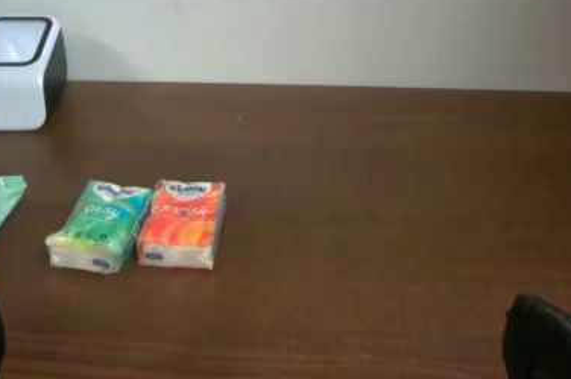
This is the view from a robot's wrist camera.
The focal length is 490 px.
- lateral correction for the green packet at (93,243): left
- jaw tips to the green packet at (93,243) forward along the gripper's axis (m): 0.19
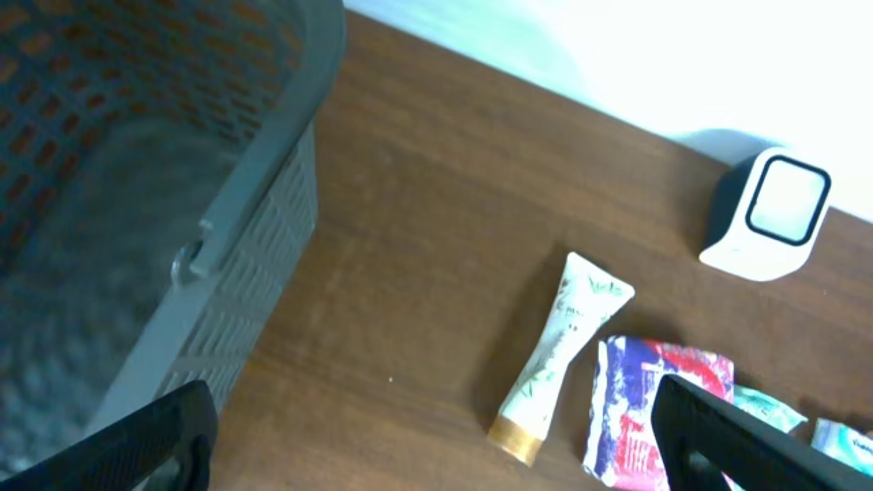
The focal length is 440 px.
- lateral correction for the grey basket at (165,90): left
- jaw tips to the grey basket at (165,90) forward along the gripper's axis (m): 0.36
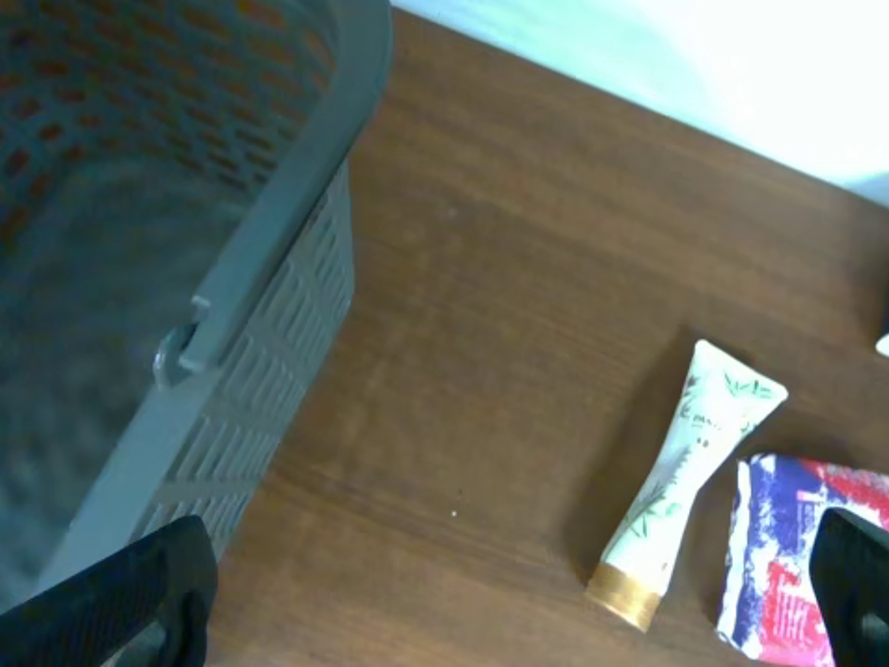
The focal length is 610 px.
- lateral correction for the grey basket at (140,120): left
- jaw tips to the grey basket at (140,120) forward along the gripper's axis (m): 0.36
